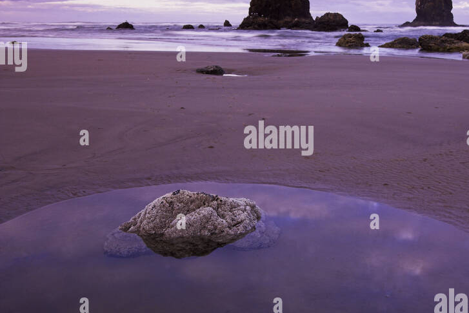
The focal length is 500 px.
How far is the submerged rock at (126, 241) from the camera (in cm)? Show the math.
Edge pixels: (106, 238), (149, 254)
True size ≈ 31.1 cm
Size in the image = √((149 − 106)² + (254 − 238)²) = 46 px
Distance = focal length × true size / size in the image = 500 × 31.1 / 46 = 338.0 cm
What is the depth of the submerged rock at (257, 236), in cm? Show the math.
Edge pixels: (235, 249), (268, 216)
True size ≈ 32.9 cm
Size in the image = √((268 − 235)² + (249 − 216)²) = 47 px
Distance = focal length × true size / size in the image = 500 × 32.9 / 47 = 350.0 cm
